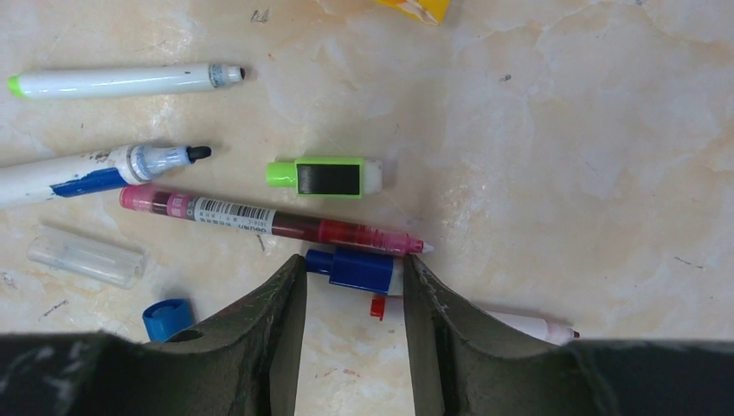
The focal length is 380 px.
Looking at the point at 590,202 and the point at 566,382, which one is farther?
the point at 590,202

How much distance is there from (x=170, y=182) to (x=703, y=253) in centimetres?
21.0

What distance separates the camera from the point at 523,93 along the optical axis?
0.13m

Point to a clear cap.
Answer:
(84, 258)

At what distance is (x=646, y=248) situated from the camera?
5.73 inches

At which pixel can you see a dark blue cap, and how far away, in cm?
(359, 268), 14.1 cm

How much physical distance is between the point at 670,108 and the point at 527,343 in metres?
0.12

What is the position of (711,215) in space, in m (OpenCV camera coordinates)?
(0.131, 0.002, 0.141)

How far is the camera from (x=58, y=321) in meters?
0.17

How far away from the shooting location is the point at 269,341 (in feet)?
0.25

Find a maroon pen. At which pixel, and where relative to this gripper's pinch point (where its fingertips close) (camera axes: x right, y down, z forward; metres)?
(260, 221), offset (-0.036, -0.016, -0.009)

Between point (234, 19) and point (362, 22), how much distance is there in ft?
0.14

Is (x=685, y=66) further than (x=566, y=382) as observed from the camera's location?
Yes

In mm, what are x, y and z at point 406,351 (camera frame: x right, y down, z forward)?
(17, 62, 165)

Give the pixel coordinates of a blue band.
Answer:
(86, 173)

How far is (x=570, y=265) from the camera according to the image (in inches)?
5.87

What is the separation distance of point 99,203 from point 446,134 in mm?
139

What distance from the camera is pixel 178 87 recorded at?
0.416 feet

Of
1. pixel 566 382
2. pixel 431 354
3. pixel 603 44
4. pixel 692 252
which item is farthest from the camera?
pixel 692 252

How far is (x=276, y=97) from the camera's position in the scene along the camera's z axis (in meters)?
0.13

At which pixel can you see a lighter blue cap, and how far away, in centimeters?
(166, 318), 15.1 centimeters

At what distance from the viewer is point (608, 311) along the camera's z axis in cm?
15.4
